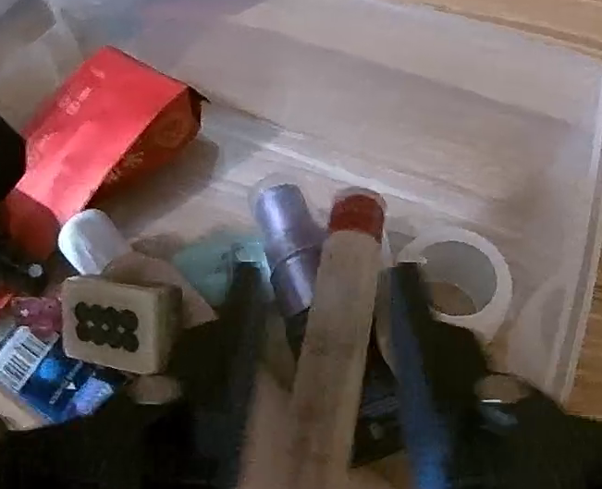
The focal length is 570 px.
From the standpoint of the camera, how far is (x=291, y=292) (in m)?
0.159

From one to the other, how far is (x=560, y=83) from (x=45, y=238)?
0.185 meters

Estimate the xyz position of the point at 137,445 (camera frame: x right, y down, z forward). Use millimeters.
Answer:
(-23, 29, 75)

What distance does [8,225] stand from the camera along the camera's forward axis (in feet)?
0.655

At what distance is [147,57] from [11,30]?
70 millimetres

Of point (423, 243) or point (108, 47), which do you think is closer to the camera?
point (423, 243)

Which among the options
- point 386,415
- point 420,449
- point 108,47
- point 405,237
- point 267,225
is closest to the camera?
point 420,449

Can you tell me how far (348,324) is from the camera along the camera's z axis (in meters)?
0.131

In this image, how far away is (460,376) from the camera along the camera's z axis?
3.51 inches

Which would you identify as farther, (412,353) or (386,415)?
(386,415)

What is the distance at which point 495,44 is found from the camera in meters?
0.162

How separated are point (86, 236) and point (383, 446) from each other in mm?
115

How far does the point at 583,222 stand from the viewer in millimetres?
122

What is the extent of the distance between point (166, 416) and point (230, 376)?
13mm

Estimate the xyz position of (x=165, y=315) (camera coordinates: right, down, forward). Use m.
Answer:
(-0.038, 0.021, 0.158)

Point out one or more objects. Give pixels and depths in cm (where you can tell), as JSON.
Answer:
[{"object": "red box", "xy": [109, 129], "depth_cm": 20.7}, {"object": "purple cylinder", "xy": [289, 239], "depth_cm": 16.6}, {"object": "mahjong tile", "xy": [116, 322], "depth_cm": 15.7}, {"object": "red cap", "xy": [357, 212], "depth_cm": 14.8}, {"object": "clear plastic bin", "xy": [330, 9]}, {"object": "tape roll", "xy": [460, 267], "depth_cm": 17.5}]

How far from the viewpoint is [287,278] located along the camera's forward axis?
162 mm

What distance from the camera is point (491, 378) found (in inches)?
3.40
